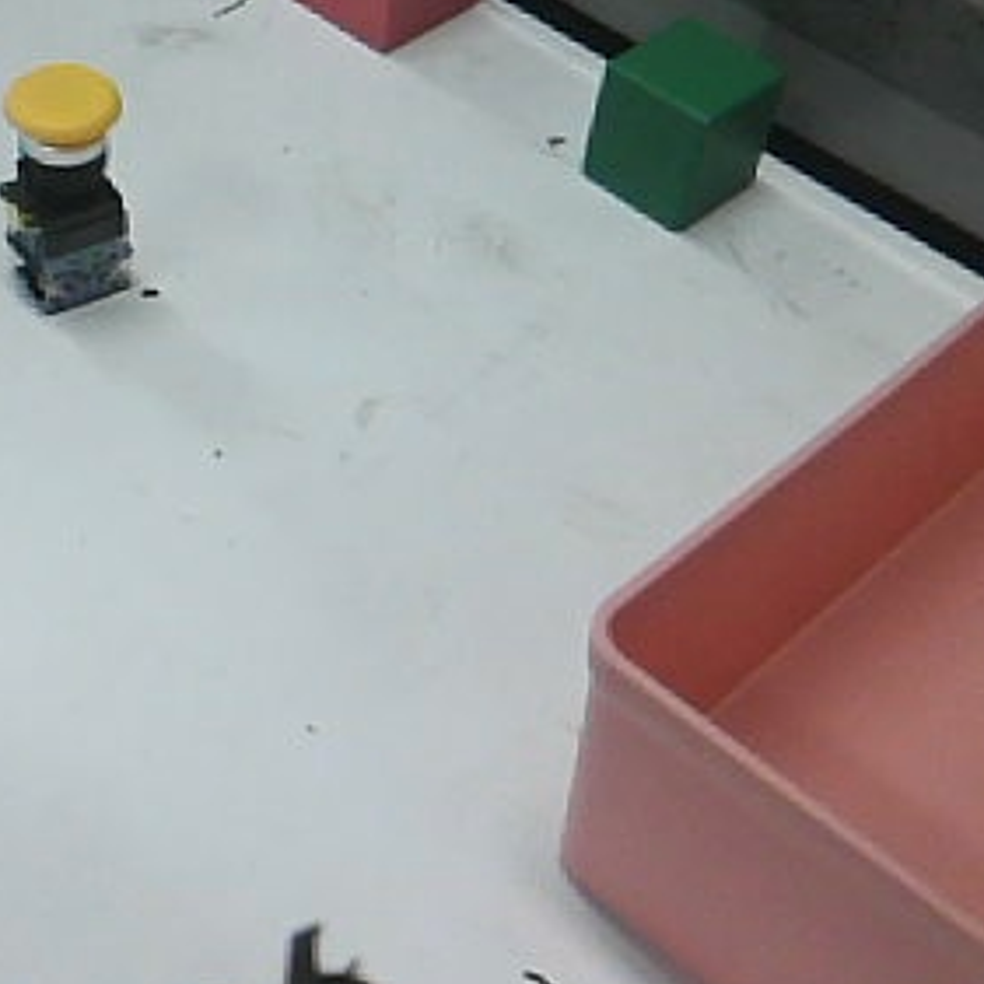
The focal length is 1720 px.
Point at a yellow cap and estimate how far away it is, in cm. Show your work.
Location: (64, 106)
Opposite edges: (5, 105), (120, 105)
Span in the image = 120 − 5 = 115 px
Physical span ≈ 3.7 cm
Distance = focal length × physical span ÷ span in the image = 1720 × 3.7 ÷ 115 = 55.3 cm
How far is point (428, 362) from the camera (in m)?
0.605
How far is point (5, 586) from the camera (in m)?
0.533
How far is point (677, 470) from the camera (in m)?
0.577
